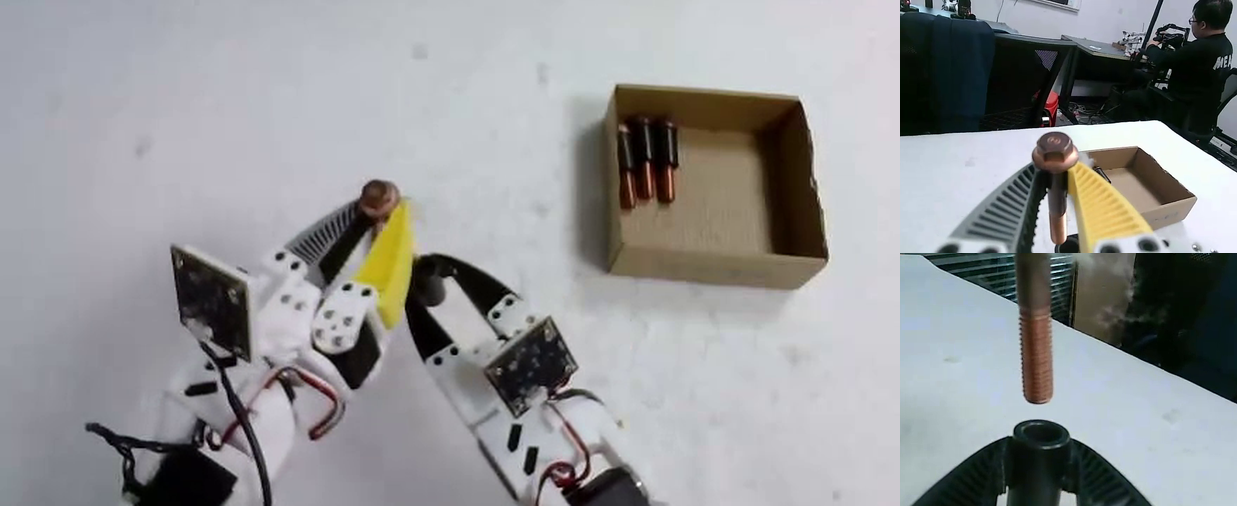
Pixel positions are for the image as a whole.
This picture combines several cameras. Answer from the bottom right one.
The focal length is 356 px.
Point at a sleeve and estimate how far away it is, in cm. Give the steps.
Location: (1037, 477)
Endpoints: (1009, 475), (1066, 480)
Apparent size = sqrt((1066 - 1009)^2 + (480 - 475)^2) = 57 px
True size: about 2.0 cm
Distance from the camera = focal length * true size / apparent size = 356 * 2.0 / 57 = 12.5 cm
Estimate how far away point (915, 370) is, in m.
0.379
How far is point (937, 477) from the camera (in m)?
0.268
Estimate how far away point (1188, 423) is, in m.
0.375
